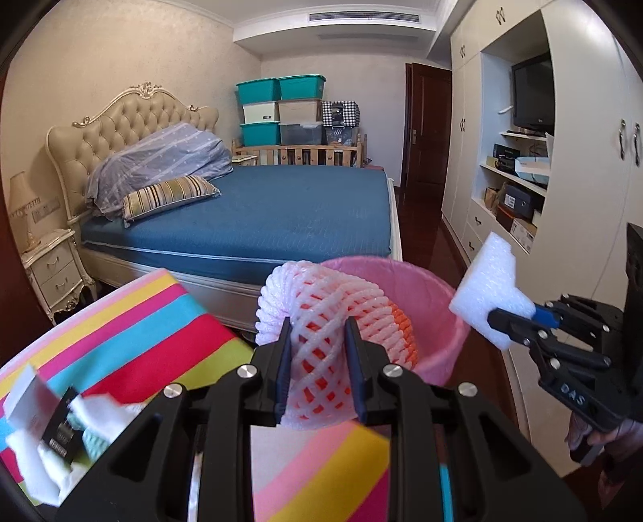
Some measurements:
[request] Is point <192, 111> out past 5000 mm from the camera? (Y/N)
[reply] N.
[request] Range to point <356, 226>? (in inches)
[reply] That's 36 in.
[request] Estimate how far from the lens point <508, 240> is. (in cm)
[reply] The camera is 108 cm from point <508, 240>.
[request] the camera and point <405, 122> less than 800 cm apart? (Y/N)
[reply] Y.
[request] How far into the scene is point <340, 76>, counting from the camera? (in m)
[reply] Somewhere near 3.01 m.
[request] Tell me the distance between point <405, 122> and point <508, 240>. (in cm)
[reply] About 288 cm apart.
